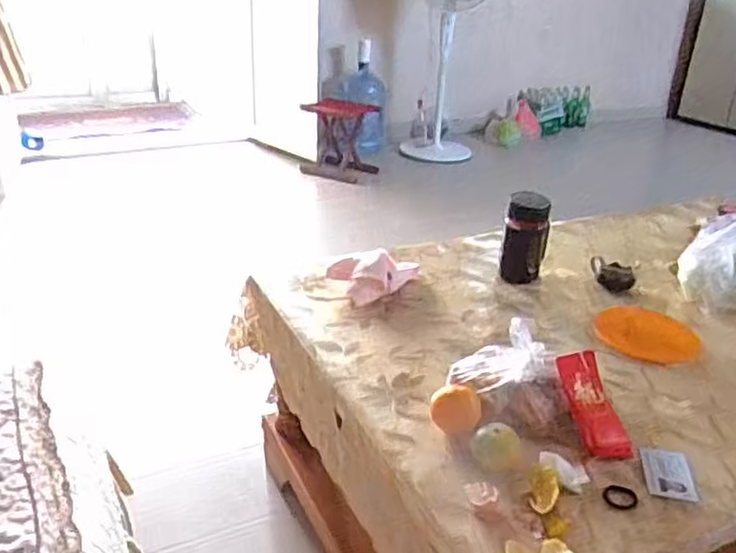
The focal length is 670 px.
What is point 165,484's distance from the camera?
1384 mm

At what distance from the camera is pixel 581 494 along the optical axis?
77.7 centimetres

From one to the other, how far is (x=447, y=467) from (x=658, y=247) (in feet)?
3.005

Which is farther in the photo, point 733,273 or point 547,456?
point 733,273

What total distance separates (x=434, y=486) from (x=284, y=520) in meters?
0.670

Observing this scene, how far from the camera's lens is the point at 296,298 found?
117.2 cm

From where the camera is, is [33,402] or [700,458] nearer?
[700,458]

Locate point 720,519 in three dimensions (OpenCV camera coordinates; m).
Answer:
(0.394, 0.272, 0.745)

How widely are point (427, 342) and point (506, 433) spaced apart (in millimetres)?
301

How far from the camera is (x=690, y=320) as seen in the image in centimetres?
117.4

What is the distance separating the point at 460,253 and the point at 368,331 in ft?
1.228

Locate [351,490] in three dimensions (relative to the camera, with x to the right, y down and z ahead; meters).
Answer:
(-0.024, 0.301, 0.941)

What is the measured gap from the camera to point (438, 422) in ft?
2.833

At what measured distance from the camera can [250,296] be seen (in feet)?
4.110

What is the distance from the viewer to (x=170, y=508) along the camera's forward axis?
1346mm

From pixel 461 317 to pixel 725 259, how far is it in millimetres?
523

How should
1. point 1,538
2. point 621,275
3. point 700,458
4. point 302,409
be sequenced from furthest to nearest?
point 621,275 → point 302,409 → point 700,458 → point 1,538

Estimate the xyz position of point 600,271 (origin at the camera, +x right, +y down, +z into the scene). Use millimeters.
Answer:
(441, -10, 1264)

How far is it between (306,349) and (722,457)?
58.6 centimetres

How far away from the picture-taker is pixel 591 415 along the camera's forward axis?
2.788 ft

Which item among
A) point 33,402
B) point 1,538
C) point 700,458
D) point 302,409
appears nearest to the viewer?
point 1,538

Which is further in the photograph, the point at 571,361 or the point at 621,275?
the point at 621,275

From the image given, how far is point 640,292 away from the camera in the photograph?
4.159ft
